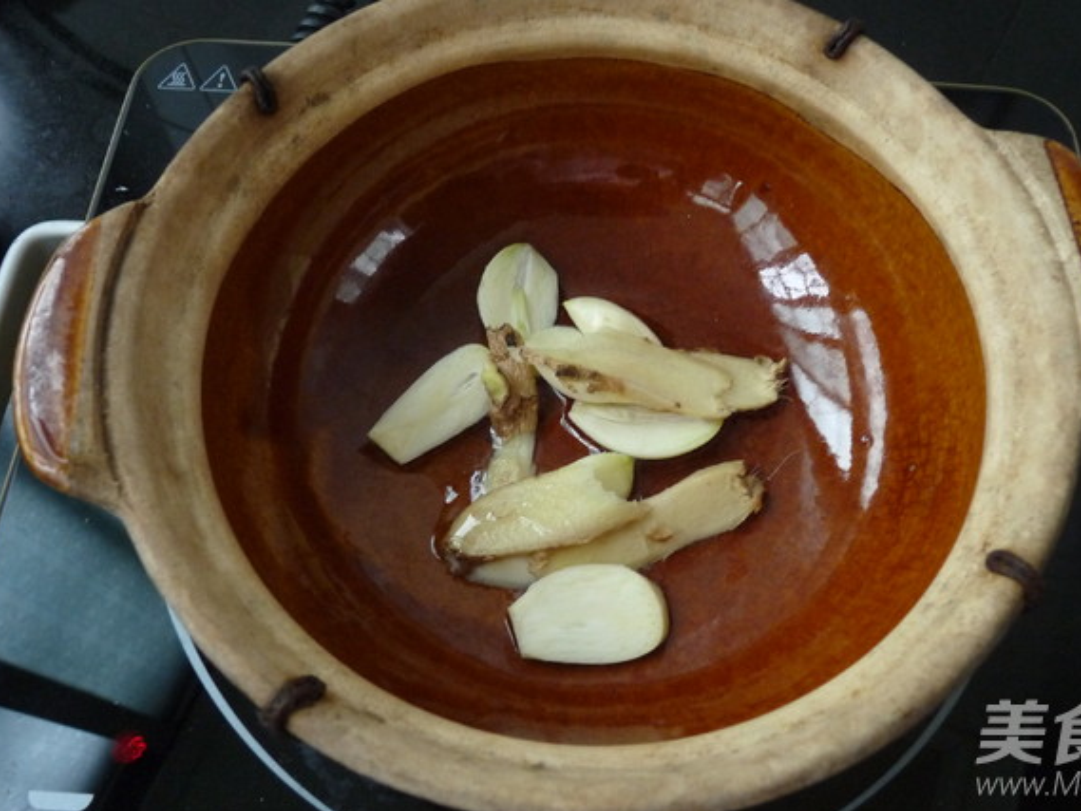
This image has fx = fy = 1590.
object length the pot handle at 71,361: 0.059 m
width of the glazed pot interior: 0.176 m
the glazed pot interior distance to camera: 0.446 m
